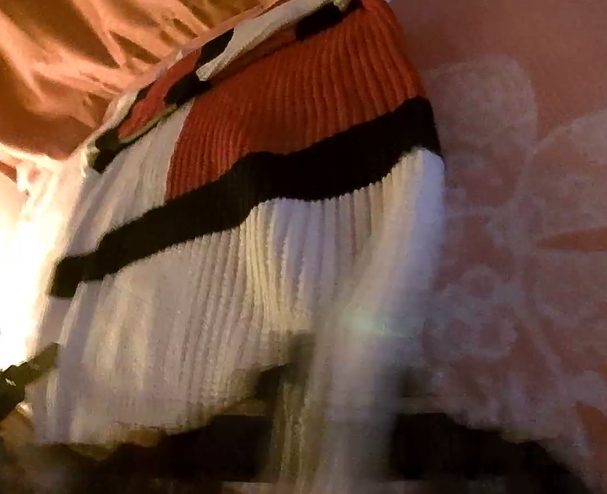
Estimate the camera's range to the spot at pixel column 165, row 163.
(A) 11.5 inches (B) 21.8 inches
A
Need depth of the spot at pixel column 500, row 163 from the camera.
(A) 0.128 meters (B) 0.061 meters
A
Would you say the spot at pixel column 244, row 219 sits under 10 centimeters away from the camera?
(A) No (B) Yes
A
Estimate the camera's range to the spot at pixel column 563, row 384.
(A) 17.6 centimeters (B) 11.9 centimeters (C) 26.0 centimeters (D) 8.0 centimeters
D
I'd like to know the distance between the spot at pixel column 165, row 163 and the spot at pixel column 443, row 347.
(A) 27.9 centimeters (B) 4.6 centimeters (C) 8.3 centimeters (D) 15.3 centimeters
A
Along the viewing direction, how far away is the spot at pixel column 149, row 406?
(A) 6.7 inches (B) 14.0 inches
A
